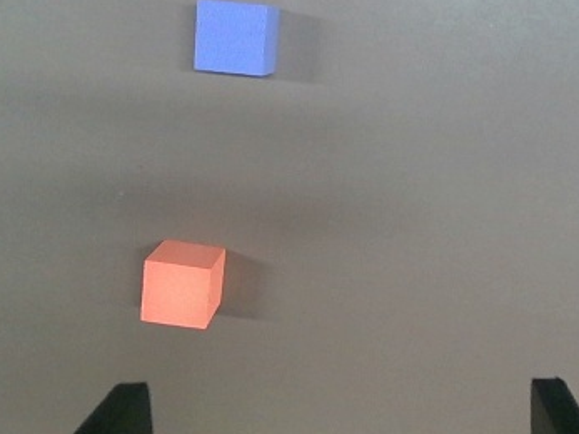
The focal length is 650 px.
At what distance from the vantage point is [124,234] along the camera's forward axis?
2.253 ft

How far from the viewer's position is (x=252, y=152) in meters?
0.641

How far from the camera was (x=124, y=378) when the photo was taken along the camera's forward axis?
0.734 m

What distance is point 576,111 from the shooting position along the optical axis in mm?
577

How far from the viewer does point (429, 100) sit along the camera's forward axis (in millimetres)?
597

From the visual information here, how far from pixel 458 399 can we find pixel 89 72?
49.8cm

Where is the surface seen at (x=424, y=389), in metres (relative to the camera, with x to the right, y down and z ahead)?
(0.143, 0.181, 0.684)

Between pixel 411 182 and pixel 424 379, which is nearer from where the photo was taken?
pixel 411 182

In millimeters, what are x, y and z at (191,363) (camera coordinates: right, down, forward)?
(-100, 152, 717)

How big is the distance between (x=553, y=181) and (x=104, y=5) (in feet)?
1.511

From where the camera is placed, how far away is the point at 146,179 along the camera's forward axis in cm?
66.6

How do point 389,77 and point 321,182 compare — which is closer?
point 389,77

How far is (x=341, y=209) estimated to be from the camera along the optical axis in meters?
0.643

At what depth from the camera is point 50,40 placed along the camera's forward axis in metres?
0.640

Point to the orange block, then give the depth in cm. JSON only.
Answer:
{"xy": [182, 284], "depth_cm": 63.0}

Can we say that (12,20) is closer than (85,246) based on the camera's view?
Yes

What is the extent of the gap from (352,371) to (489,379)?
0.143 m

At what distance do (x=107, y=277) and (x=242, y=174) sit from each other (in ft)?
0.595
